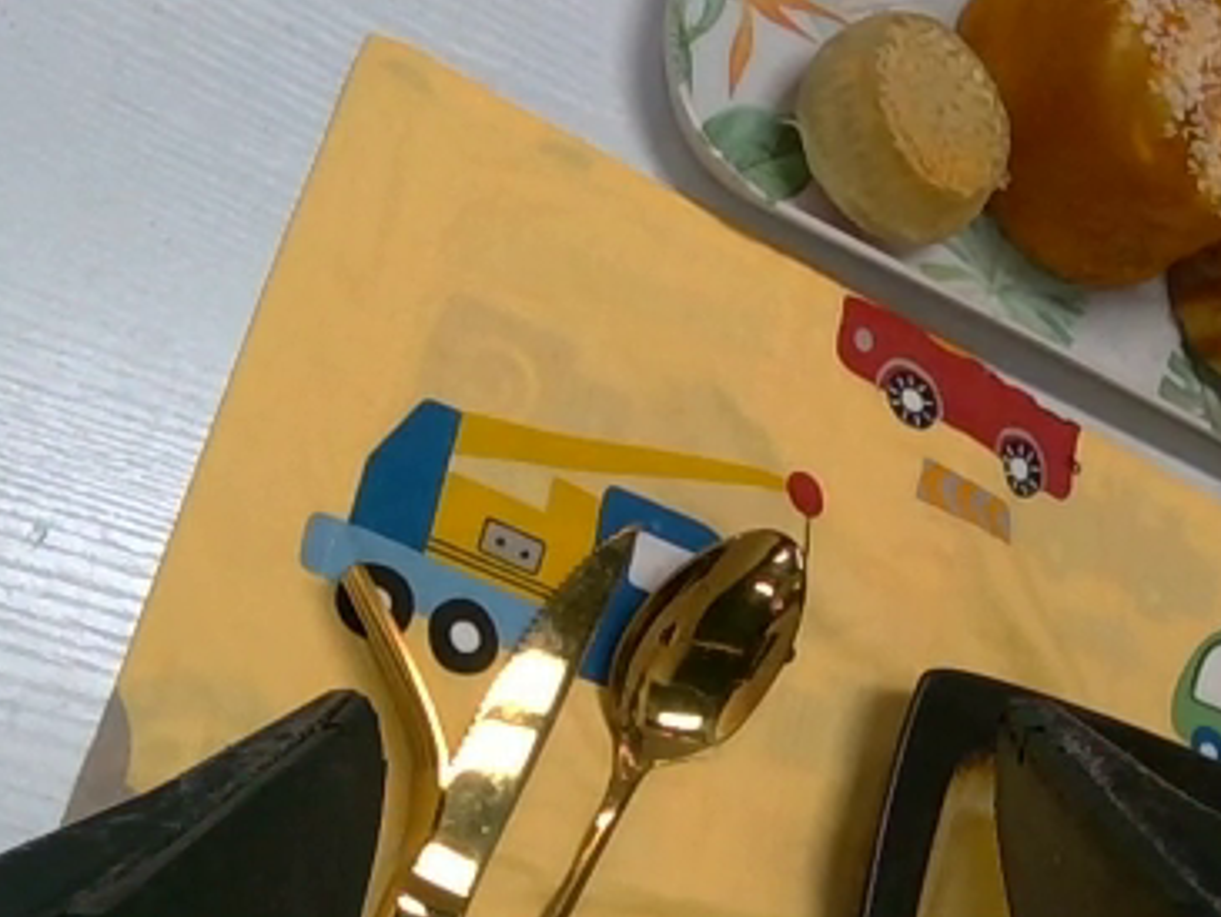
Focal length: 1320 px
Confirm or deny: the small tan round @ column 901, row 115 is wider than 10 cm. no
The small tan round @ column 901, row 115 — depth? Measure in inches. Looks like 14.5 in.
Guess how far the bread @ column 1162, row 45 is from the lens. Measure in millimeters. It's roughly 364 mm from the lens.
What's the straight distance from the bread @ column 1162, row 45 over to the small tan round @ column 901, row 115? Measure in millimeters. Around 75 mm, point to point.
